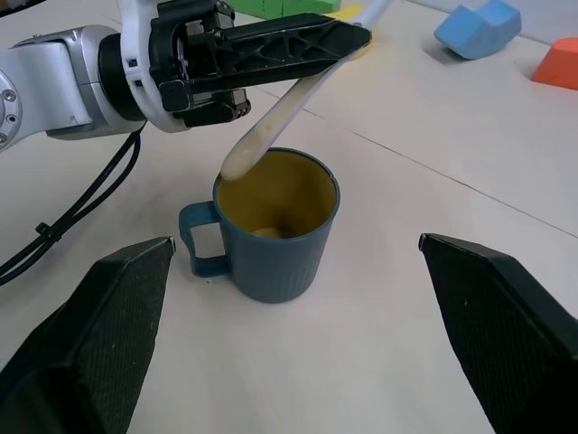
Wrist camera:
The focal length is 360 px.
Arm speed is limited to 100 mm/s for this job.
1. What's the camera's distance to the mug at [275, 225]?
around 0.29 metres
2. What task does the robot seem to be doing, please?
Stirring in a mug
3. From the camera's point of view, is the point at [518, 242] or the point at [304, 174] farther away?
the point at [518, 242]
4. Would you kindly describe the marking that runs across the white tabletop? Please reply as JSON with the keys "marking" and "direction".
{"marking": "thin dark line", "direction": "diagonal"}
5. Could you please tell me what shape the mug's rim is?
Round
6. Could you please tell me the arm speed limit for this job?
100 mm/s
